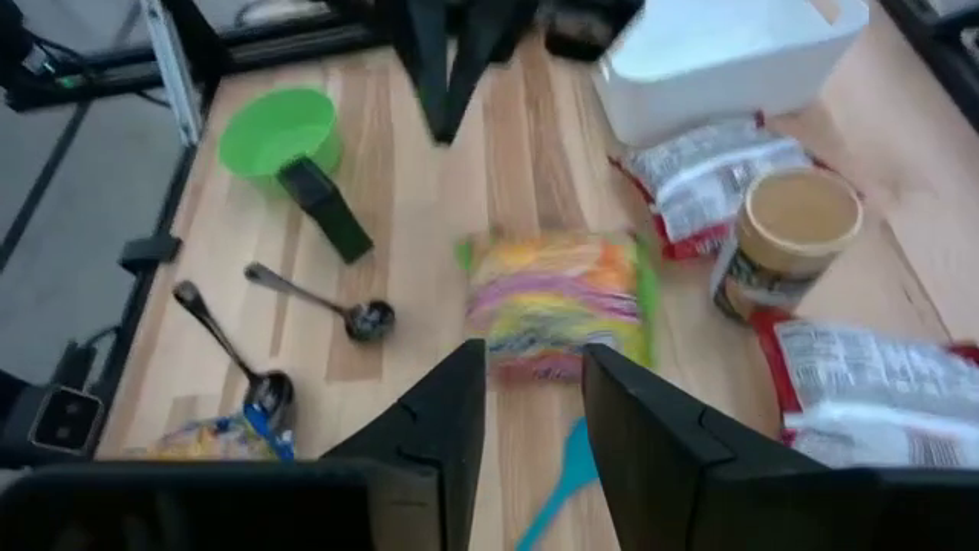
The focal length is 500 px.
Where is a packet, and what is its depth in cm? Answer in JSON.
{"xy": [692, 175], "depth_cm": 37.0}
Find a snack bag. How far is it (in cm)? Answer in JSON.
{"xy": [562, 288], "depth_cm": 34.2}
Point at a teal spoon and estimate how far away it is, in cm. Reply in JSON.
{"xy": [578, 473], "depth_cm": 32.1}
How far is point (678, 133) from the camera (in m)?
0.433
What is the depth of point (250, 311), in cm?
43.2
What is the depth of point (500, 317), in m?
0.340
